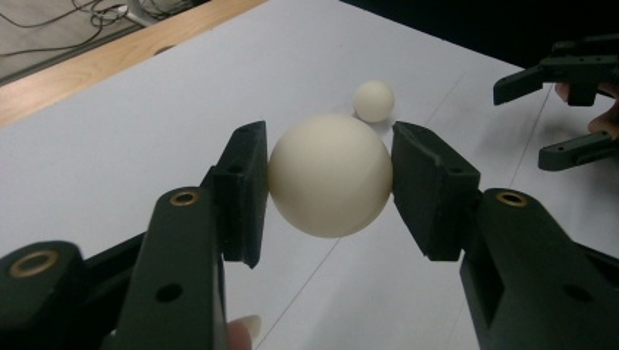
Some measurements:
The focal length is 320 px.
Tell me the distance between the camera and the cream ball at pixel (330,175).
about 0.100 m
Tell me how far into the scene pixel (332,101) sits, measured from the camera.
about 0.339 m
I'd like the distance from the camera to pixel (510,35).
about 0.698 m
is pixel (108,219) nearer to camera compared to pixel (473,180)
no
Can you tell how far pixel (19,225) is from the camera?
about 0.225 m
